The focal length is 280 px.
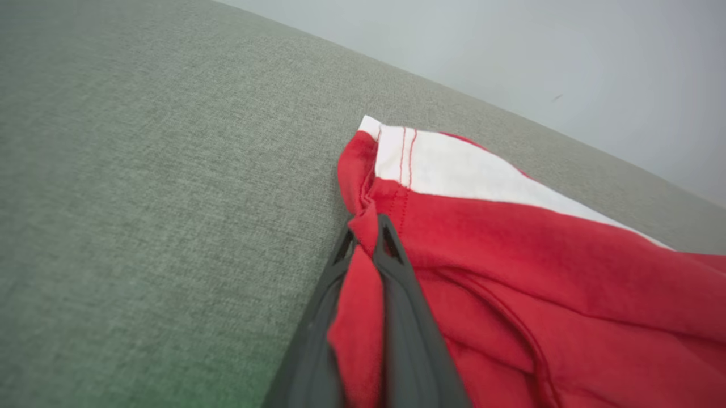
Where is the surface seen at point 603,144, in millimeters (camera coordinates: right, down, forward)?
(415, -140, 455)

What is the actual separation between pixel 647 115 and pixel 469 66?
0.300 metres

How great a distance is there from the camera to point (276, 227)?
0.107m

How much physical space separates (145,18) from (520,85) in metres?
0.465

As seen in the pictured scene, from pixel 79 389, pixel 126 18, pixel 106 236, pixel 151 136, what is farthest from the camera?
pixel 126 18

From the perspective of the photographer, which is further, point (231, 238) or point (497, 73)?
point (497, 73)

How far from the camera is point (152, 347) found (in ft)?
0.252

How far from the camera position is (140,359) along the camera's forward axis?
75mm

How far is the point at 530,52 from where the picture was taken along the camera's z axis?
0.382 meters

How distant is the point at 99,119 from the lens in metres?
0.114

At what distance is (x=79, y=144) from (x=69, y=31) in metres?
0.112

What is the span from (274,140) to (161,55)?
0.095 meters

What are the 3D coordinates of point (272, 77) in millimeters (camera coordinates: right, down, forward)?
(-55, -92, 169)

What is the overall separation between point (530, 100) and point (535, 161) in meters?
0.301

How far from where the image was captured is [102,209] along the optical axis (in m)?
0.093

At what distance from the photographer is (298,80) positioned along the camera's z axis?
0.176 m

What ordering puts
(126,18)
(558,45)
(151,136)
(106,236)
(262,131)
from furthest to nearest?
(558,45) > (126,18) > (262,131) > (151,136) > (106,236)

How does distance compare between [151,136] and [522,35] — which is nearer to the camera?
[151,136]

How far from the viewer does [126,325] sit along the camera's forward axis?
0.078m

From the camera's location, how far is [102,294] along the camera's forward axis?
8.0 cm

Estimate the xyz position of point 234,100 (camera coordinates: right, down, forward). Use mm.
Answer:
(-67, -66, 144)

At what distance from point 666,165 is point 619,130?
0.127 meters

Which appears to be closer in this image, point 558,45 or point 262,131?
point 262,131
